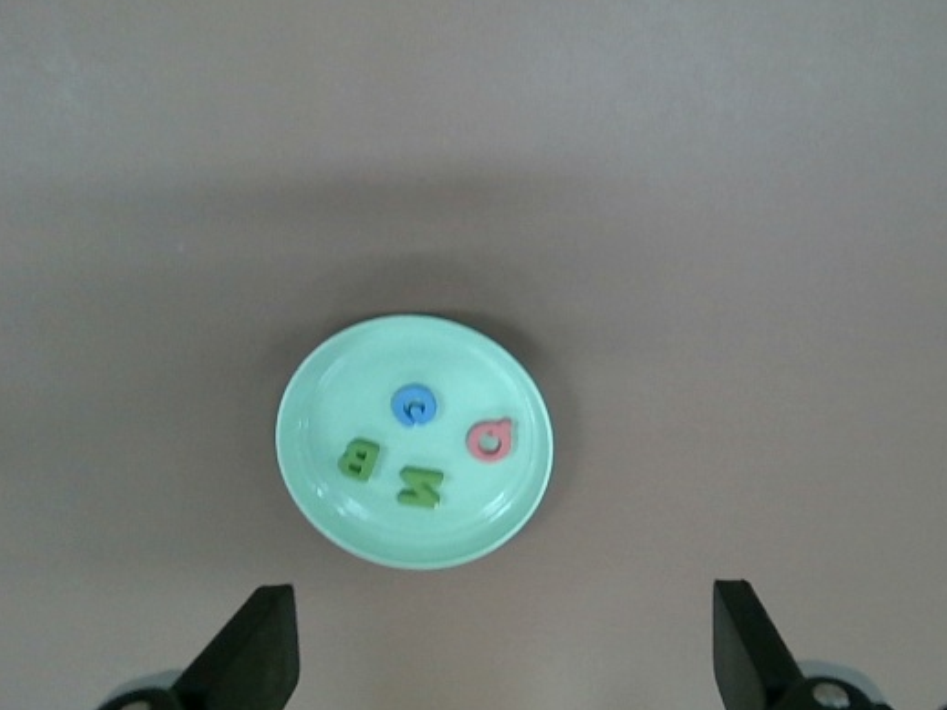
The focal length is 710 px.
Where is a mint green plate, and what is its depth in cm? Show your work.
Position in the image: (447, 484)
Edge pixels: (276, 442), (551, 442)
Size in the image = 551 - 276 = 275 px
True size ≈ 19.7 cm
Distance from the camera = focal length · true size / size in the image = 710 · 19.7 / 275 = 50.9 cm
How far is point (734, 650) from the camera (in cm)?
13.1
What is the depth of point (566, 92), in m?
0.47
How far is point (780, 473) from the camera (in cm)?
54.6
